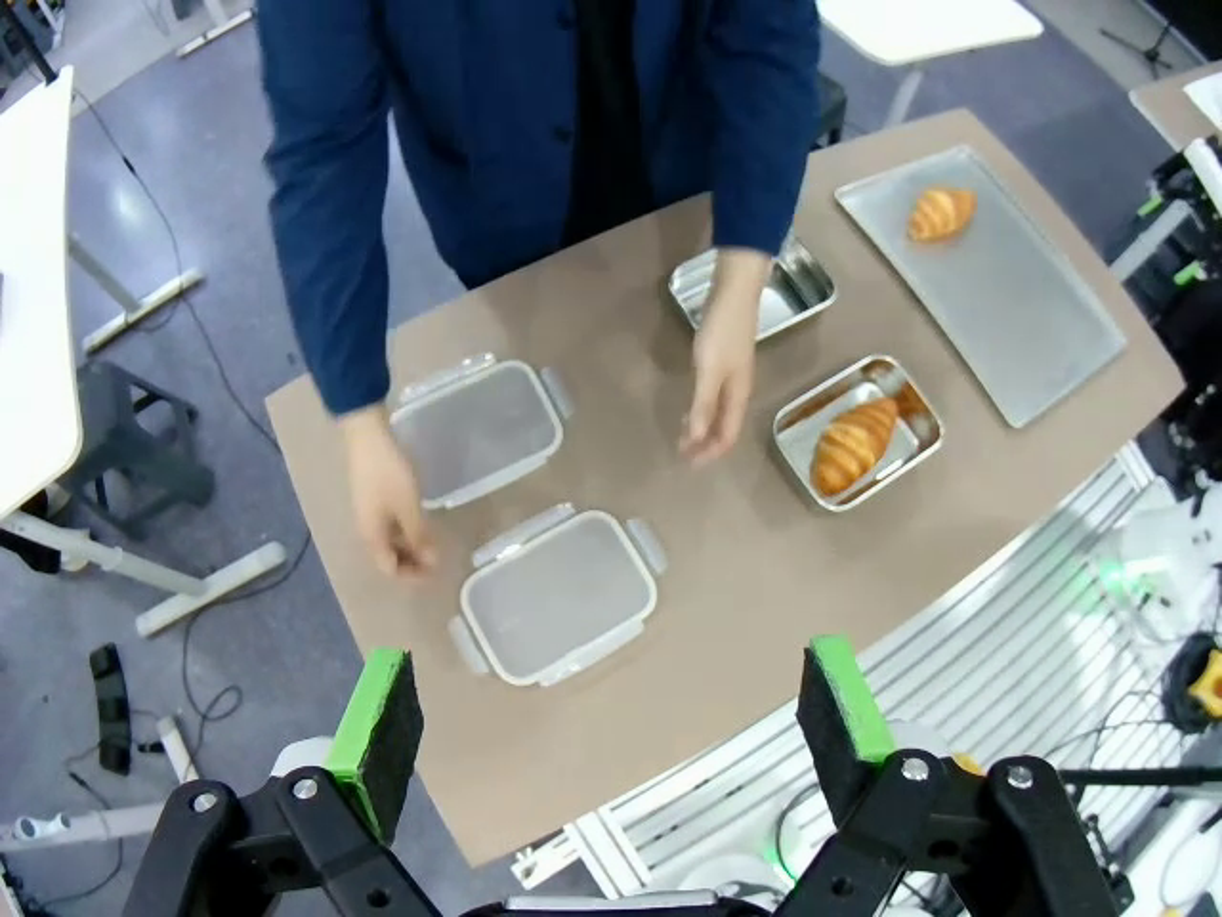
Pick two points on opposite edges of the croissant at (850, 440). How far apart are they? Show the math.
Physical size ≈ 6.6 cm
Edges: (832, 422), (874, 464)
Size in pixels = √((874 - 832)² + (464 - 422)²) = 59 px
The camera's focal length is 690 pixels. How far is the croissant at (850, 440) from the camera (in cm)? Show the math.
Distance = focal length · physical size / size in pixels = 690 · 6.6 / 59 = 77.2 cm
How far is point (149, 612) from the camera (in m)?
1.54
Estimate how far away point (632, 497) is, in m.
0.75
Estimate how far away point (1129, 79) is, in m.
2.44
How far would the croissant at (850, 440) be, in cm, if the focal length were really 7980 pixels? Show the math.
Distance = focal length · physical size / size in pixels = 7980 · 6.6 / 59 = 892.7 cm
